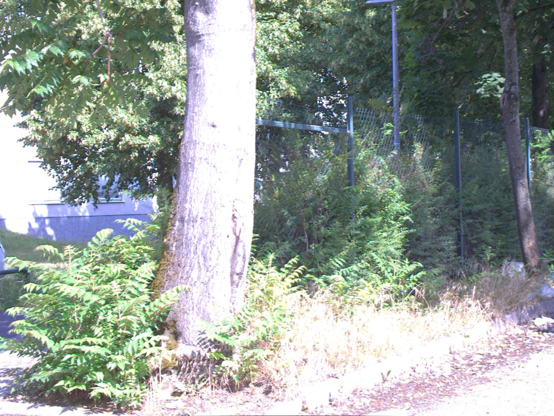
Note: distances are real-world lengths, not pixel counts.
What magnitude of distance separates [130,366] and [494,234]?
8.14 metres

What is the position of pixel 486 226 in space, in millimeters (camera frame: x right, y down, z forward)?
(2540, 222, 14361)

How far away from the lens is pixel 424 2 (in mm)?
15817

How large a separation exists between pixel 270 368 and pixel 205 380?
1.50 feet

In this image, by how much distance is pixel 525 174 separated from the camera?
1355 cm

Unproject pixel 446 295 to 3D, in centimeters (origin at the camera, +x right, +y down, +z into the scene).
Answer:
(171, 87, 1190)

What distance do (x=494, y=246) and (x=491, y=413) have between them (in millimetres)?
6972

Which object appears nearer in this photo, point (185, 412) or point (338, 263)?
point (185, 412)

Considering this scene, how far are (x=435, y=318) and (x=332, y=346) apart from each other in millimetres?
2684

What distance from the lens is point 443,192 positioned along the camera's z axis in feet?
42.3

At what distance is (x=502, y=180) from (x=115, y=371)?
8.54 metres

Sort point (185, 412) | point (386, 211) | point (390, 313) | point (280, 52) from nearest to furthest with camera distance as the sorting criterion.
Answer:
point (185, 412) < point (390, 313) < point (386, 211) < point (280, 52)

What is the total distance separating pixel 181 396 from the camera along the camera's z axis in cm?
772

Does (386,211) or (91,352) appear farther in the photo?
(386,211)

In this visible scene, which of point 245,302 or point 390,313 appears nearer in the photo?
point 245,302

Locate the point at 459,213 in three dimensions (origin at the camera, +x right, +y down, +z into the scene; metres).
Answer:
(2.10, 0.07, 13.61)

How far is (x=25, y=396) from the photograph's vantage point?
27.1ft

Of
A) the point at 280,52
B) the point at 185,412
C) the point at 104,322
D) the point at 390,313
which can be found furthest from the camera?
the point at 280,52

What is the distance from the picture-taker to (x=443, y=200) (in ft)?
43.2

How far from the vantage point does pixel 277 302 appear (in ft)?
27.2

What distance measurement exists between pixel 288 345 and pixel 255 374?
39 centimetres

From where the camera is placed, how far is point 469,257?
14016 mm

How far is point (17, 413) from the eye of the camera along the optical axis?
25.7 feet
